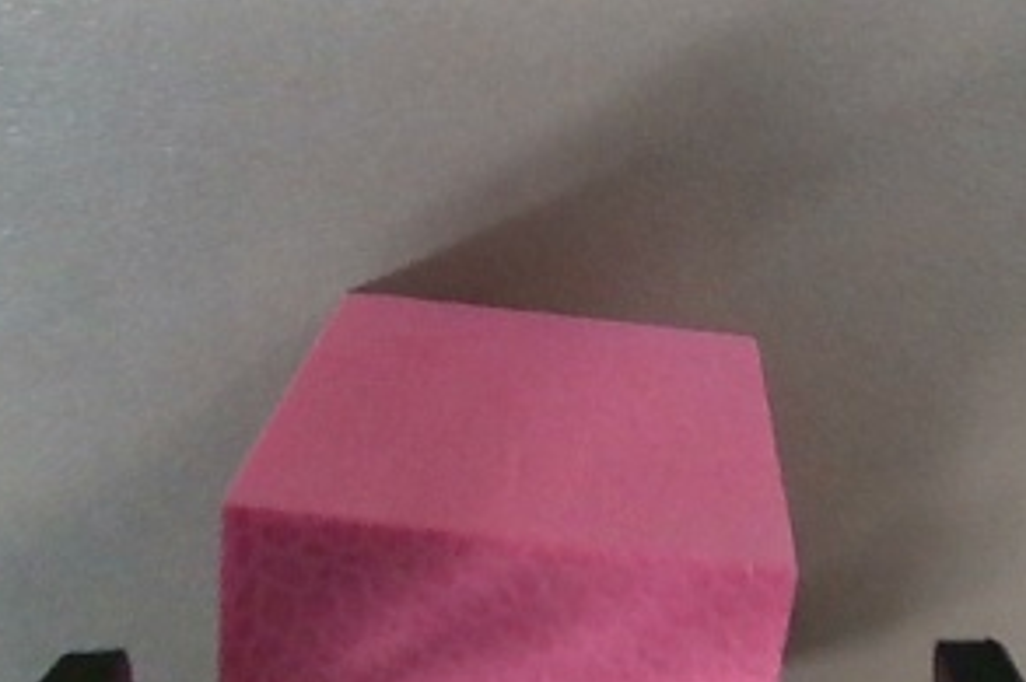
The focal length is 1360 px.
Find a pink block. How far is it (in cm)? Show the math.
Location: (516, 575)
Opposite edges: (227, 625), (774, 679)
Span in pixels = √((774 - 227)² + (679 - 625)²) = 550 px
Actual span ≈ 5.7 cm
Distance = focal length · actual span / span in pixels = 1360 · 5.7 / 550 = 14.1 cm
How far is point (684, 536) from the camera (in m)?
0.14
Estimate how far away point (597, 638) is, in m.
0.14
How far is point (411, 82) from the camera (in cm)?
18.4
